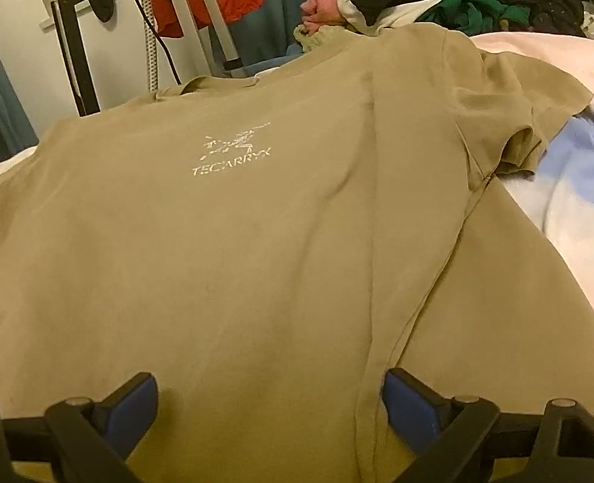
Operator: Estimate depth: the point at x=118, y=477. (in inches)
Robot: Its depth is about 2.4in.
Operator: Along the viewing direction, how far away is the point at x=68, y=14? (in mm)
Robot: About 836mm from the camera.
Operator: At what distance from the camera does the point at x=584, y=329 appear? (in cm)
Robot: About 14.6cm from the camera.
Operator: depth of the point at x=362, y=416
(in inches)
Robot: Roughly 5.5in.
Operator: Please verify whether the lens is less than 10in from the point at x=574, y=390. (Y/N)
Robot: Y
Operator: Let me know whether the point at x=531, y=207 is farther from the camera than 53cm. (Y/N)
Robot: N
